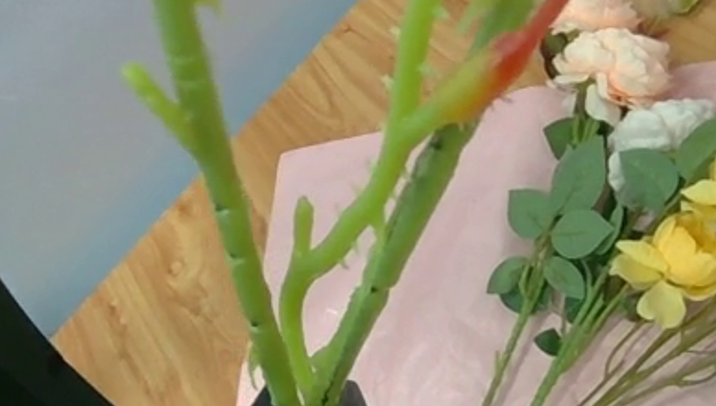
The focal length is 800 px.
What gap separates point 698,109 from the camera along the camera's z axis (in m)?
0.471

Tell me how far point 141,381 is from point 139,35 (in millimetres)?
300

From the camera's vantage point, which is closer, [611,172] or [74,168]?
[611,172]

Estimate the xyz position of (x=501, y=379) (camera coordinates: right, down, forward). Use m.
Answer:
(0.092, 0.114, 0.506)

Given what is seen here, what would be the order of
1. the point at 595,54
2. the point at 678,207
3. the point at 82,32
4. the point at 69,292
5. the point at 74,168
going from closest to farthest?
the point at 678,207 → the point at 595,54 → the point at 82,32 → the point at 74,168 → the point at 69,292

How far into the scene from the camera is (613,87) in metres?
0.497

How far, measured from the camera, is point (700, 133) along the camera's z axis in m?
0.448

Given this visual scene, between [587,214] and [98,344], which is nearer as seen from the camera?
[587,214]

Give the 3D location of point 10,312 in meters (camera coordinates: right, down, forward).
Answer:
(-0.099, 0.031, 0.221)

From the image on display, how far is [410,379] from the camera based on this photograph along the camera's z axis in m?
0.548

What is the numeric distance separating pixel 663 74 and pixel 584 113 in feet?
0.193

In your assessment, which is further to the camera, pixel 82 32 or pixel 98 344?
pixel 98 344

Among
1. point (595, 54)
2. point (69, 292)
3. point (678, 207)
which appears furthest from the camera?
point (69, 292)

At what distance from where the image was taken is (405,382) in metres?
0.549

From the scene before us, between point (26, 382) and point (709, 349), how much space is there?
376 mm

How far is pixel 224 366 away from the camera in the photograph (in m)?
0.647

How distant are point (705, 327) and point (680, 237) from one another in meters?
0.054

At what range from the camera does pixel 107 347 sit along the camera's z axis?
736 mm

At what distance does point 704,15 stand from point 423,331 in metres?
0.285

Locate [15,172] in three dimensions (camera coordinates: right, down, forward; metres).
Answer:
(-0.305, -0.026, 0.709)

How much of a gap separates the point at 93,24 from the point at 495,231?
0.372 metres

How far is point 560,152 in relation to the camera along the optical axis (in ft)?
1.763

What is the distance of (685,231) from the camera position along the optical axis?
0.443 m
